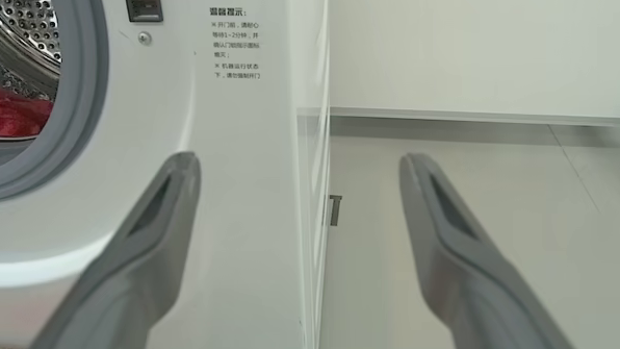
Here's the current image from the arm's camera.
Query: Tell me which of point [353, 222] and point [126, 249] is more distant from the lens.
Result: Point [353, 222].
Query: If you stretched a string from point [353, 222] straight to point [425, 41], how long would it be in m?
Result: 0.341 m.
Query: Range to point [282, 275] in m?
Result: 0.393 m.
